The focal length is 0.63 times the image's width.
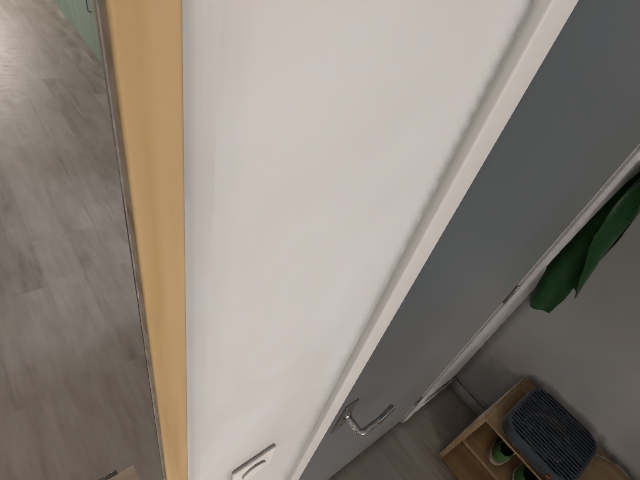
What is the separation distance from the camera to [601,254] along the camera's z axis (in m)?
1.28

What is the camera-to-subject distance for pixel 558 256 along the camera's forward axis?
1405 millimetres

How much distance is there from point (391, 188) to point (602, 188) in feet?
3.16

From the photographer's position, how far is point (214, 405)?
44.7 cm

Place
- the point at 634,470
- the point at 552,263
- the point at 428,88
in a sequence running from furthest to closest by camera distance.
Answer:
the point at 634,470, the point at 552,263, the point at 428,88

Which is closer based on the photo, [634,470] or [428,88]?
[428,88]

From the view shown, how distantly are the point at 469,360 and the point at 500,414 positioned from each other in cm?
43.8

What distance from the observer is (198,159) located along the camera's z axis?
0.698ft

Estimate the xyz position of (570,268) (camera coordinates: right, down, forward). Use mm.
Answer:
(844, 96, 1379)

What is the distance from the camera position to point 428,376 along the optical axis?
1.51 metres

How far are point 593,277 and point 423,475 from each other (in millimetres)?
1158

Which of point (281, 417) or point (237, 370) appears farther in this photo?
point (281, 417)

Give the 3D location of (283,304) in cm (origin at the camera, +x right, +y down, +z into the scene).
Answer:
(-3.4, 6.1, 38.5)

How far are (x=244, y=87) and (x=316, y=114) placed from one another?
55 millimetres

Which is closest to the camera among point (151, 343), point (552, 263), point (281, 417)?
point (151, 343)

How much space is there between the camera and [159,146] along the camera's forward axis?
0.17 m

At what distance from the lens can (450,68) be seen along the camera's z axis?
0.30 meters

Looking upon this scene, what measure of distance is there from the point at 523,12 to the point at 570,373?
5.939 feet

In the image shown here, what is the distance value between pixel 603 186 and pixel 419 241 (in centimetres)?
86.2

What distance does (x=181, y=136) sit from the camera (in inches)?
6.90

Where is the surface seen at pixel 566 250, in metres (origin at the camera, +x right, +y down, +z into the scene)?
(0.829, 0.035, 1.376)

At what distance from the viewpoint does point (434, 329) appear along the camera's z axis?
0.95m

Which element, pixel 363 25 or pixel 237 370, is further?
pixel 237 370
